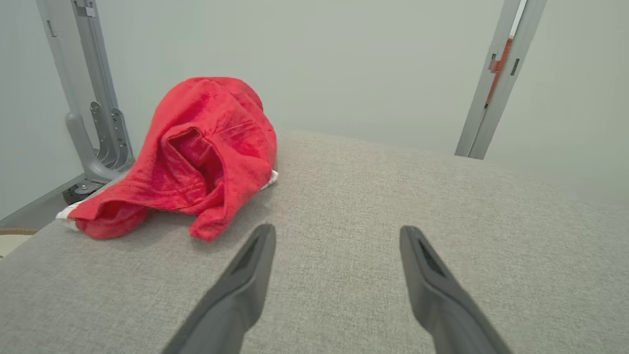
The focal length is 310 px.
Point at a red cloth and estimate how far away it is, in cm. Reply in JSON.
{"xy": [205, 162], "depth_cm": 27.0}
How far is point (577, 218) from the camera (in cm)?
34.7
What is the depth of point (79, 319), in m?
0.201
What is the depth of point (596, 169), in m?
0.752
